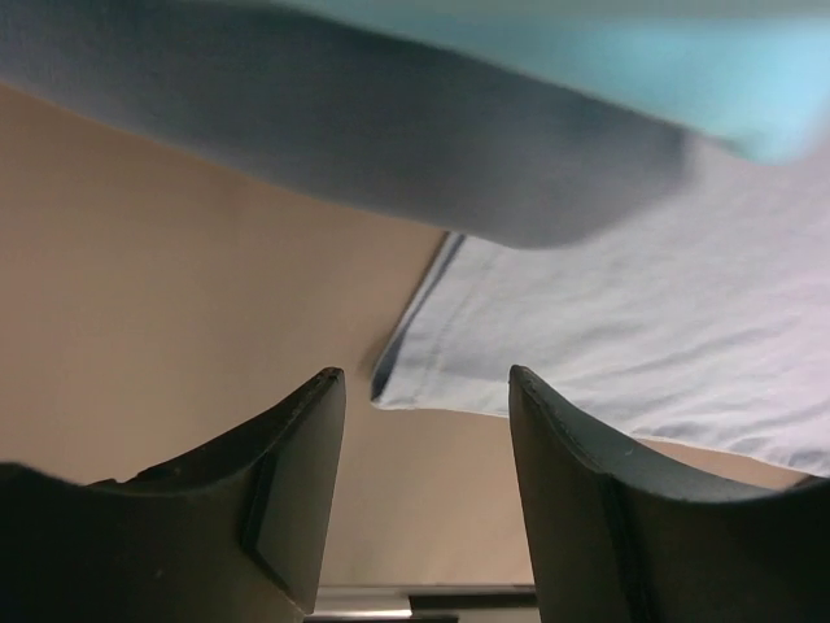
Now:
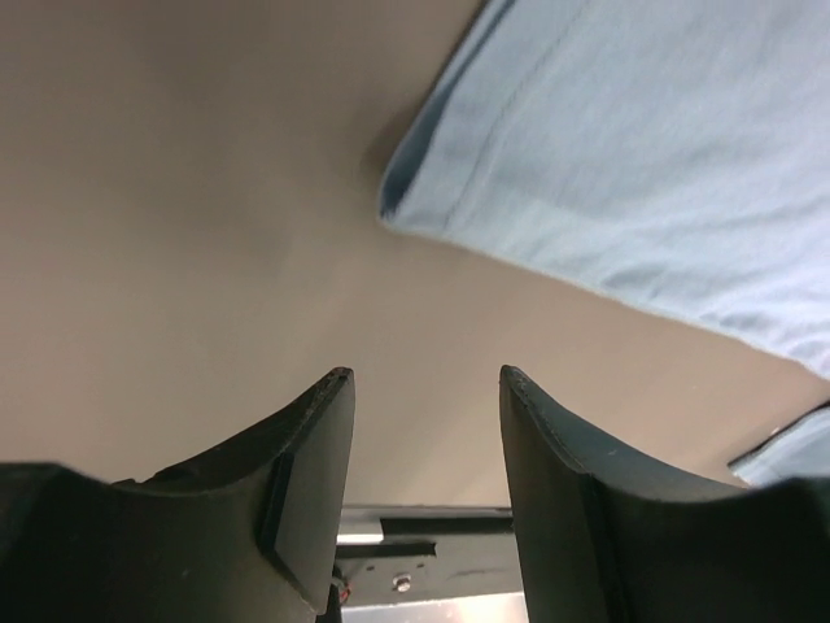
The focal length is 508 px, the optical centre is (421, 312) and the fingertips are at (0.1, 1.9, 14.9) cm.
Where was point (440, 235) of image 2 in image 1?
[410, 408]
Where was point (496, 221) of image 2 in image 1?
[448, 394]
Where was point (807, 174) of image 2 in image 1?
[681, 334]
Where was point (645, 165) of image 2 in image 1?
[550, 346]
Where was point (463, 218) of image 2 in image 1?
[426, 395]
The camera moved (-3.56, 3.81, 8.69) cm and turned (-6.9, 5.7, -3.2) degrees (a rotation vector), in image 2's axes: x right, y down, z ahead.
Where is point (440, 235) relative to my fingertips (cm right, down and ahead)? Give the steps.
Same point in image 1: (410, 408)
Lens distortion: small
With the camera's turn undone = (410, 408) rotated by (6.9, -5.7, 3.2) degrees = (356, 344)
Shift in y = 344 - 235 = 109 px
Pixels from centre = 344 - 312 = 32 px
Depth = (focal length * move down - pixels from centre * move ahead) / shift = (508 * 3.81 - 32 * 8.69) / 109 = (1935.48 - 278.08) / 109 = 1657.4 / 109 = 15.2 cm
Right of the camera = (x - centre x) * depth / focal length = (440 - 421) * 15.2 / 508 = 0.6 cm
Down from the camera = (y - centre y) * depth / focal length = (235 - 312) * 15.2 / 508 = -2.3 cm
Offset = (right, down, depth) - fingertips = (0.6, -2.3, 15.2) - (0.1, 1.9, 14.9) = (0.5, -4.2, 0.3) cm
Would the fingertips close on that exact spot? no
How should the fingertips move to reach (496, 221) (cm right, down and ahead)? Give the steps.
Same point in image 1: (448, 394)
Lens distortion: small
With the camera's turn undone = (448, 394) rotated by (6.9, -5.7, 3.2) degrees = (394, 332)
Shift in y = 332 - 221 = 111 px
Pixels from centre = 332 - 312 = 20 px
Depth = (focal length * move down - pixels from centre * move ahead) / shift = (508 * 3.81 - 20 * 8.69) / 111 = (1935.48 - 173.8) / 111 = 1761.68 / 111 = 15.9 cm
Right of the camera = (x - centre x) * depth / focal length = (496 - 421) * 15.9 / 508 = 2.3 cm
Down from the camera = (y - centre y) * depth / focal length = (221 - 312) * 15.9 / 508 = -2.8 cm
Offset = (right, down, depth) - fingertips = (2.3, -2.8, 15.9) - (0.1, 1.9, 14.9) = (2.2, -4.7, 1.0) cm
Would the fingertips close on that exact spot? no
